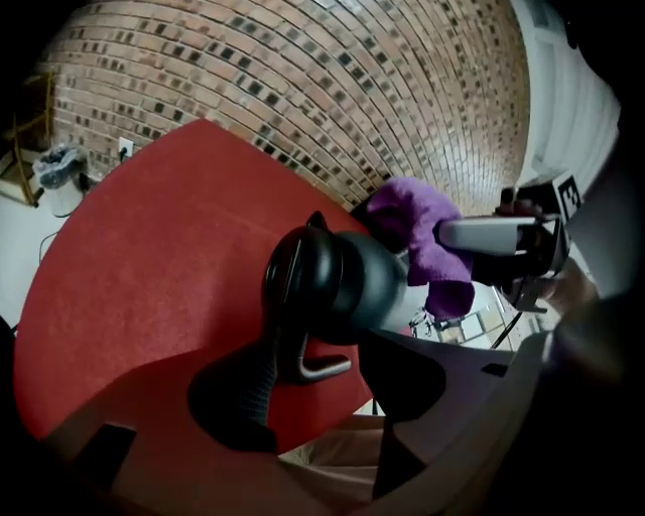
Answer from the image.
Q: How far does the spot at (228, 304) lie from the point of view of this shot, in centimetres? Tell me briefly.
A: The z-distance from the camera to the spot at (228, 304) is 14.4 centimetres.
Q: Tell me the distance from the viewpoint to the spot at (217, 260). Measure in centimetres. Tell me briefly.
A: The spot at (217, 260) lies at roughly 15.9 centimetres from the camera.
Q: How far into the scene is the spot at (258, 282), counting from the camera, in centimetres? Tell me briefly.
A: Relative to the camera, the spot at (258, 282) sits at a depth of 18.5 centimetres.
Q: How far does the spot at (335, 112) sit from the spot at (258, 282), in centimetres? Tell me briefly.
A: The estimated distance from the spot at (335, 112) to the spot at (258, 282) is 69.9 centimetres.
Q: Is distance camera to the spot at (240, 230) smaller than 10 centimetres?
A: No.
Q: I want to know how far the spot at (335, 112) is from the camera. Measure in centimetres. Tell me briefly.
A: From the lens, the spot at (335, 112) is about 48.8 centimetres away.
